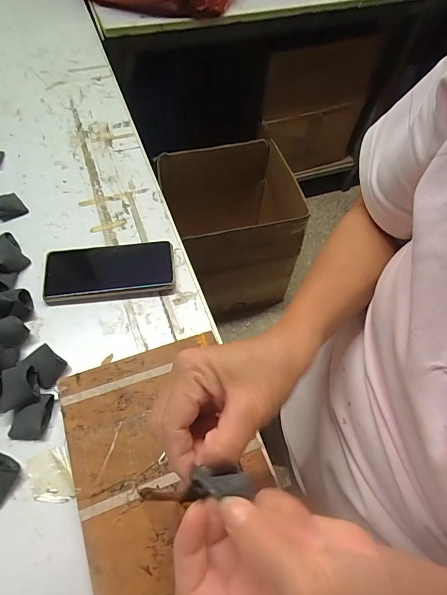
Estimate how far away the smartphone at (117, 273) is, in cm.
47.8
